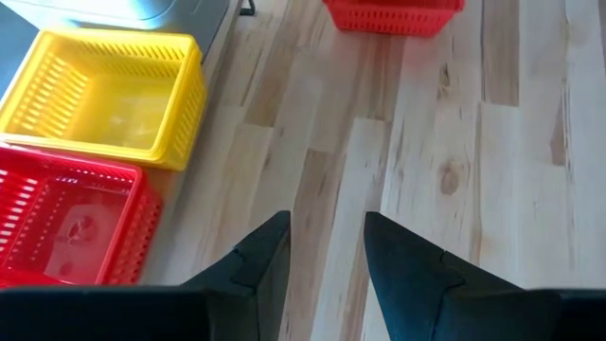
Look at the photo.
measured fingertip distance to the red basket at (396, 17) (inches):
13
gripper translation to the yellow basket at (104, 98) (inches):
left: 9; up: 1; forward: 10
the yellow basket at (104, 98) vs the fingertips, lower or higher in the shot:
higher
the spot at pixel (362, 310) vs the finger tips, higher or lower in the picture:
lower
